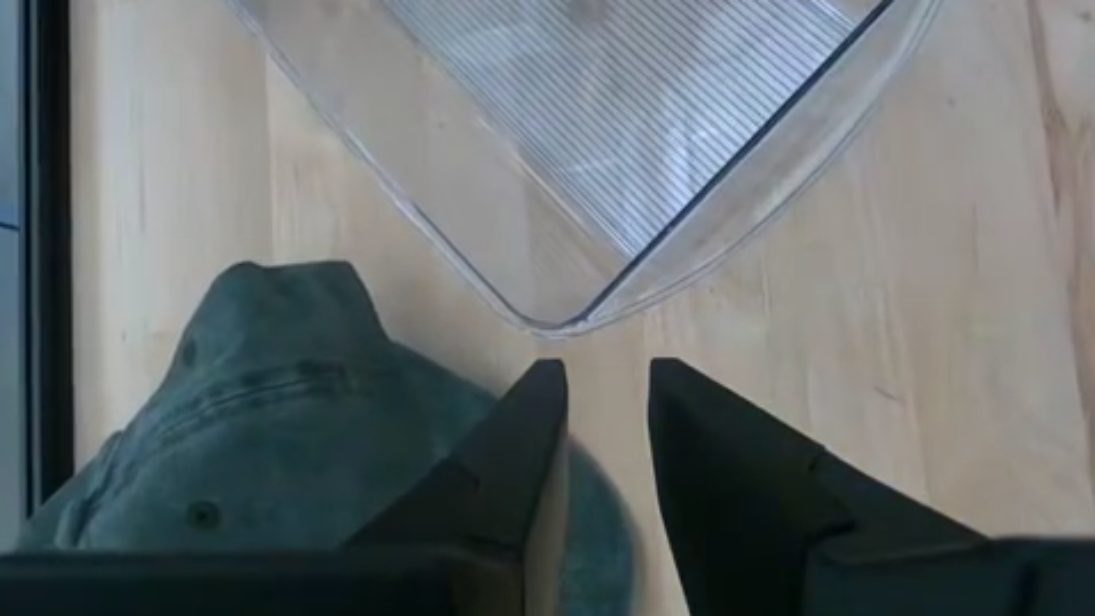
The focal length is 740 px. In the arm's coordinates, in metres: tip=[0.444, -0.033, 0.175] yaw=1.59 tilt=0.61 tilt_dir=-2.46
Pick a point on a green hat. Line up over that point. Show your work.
Green hat: pixel (285, 433)
Spot straight below the gripper: (752, 361)
Error right in the image ~ -0.132 m
Error up in the image ~ -0.021 m
Image right, in the arm's axes = (cos(yaw), sin(yaw)) = (cos(1.59), sin(1.59)) = (-0.019, 1.000)
Image up, in the arm's axes = (-sin(yaw), cos(yaw)) = (-1.000, -0.019)
Move = error right * image right + error up * image up = -0.132 * (-0.019, 1.000) + (-0.021) * (-1.000, -0.019) = (0.024, -0.132) m
Goal = tip + move = (0.444, -0.033) + (0.024, -0.132) = (0.468, -0.165) m
Distance to move = sqrt(0.024**2 + (-0.132)**2) = 0.134 m
Lined up before moving (within 0.02 m)? 0.134 >= 0.02, so no
